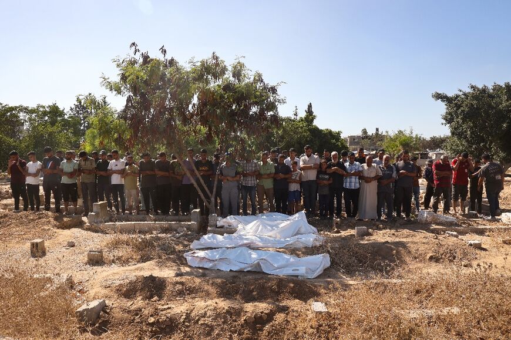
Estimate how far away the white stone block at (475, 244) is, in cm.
699.2
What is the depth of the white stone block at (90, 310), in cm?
443.0
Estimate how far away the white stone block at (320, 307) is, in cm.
450.0
